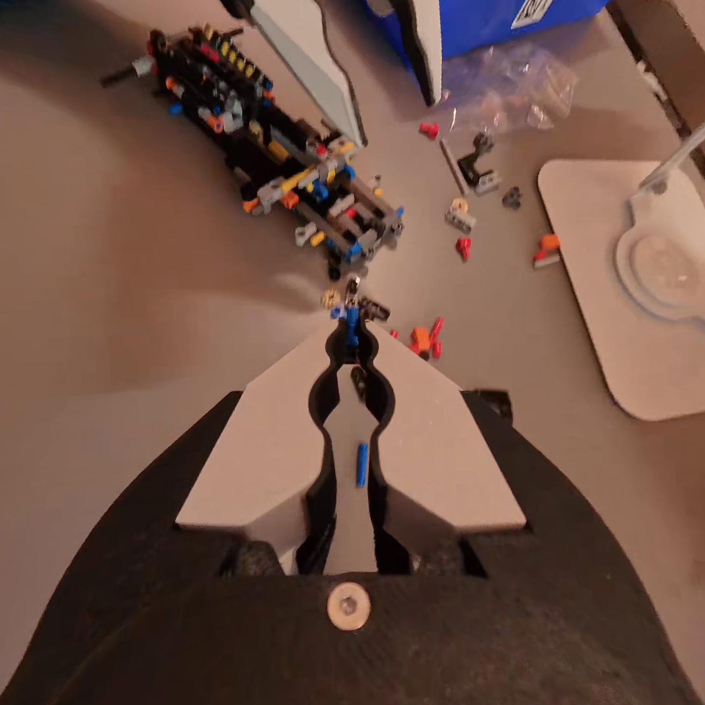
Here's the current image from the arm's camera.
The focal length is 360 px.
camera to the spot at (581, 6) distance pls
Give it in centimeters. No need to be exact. Approximately 37 centimeters
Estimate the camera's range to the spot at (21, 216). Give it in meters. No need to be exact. Approximately 0.22 meters
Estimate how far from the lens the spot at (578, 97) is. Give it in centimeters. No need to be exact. Approximately 35 centimeters
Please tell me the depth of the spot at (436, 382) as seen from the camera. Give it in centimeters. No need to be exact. Approximately 10 centimeters
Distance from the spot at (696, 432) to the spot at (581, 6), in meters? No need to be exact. Approximately 0.42 meters
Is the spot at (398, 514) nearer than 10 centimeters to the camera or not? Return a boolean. True
